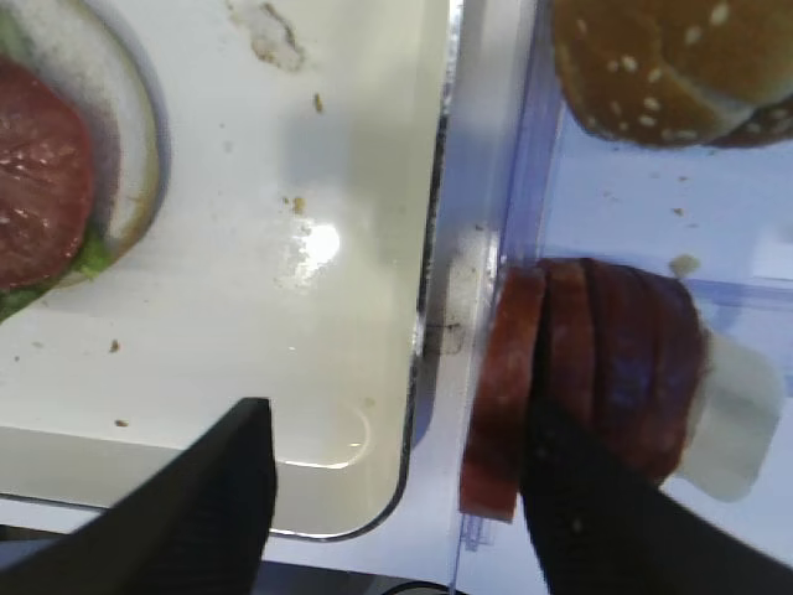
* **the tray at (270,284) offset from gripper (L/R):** 4.1 cm to the left
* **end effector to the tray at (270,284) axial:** 8.2 cm
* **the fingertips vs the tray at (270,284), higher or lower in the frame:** lower
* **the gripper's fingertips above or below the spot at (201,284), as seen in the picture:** below
